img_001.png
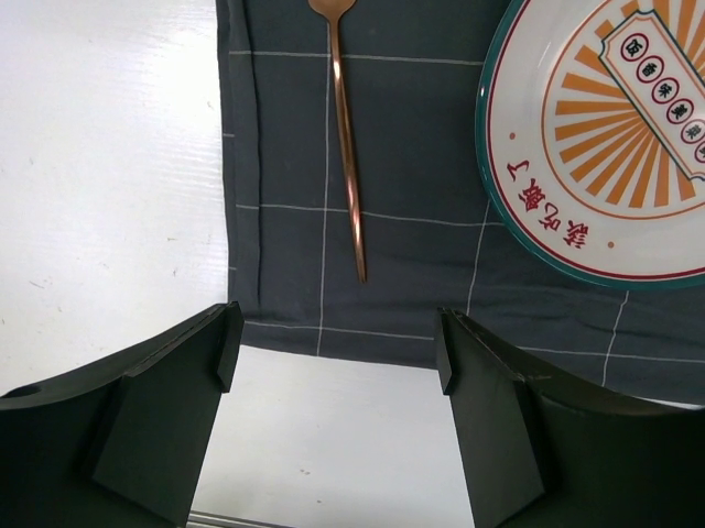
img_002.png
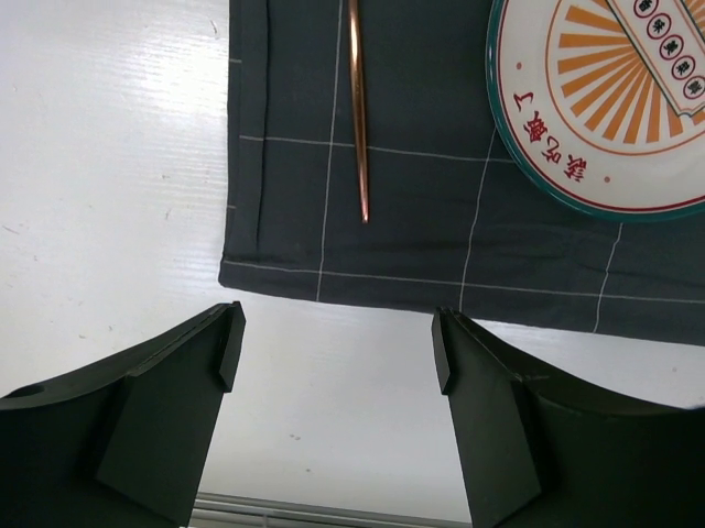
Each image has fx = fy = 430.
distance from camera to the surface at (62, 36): 25.3 centimetres
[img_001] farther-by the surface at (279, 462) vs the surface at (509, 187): 14.4 centimetres
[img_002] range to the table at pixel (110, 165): 28.3 centimetres
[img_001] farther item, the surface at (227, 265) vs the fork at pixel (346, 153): the surface at (227, 265)
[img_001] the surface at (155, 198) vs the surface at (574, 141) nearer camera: the surface at (574, 141)
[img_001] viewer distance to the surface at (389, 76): 23.4 centimetres
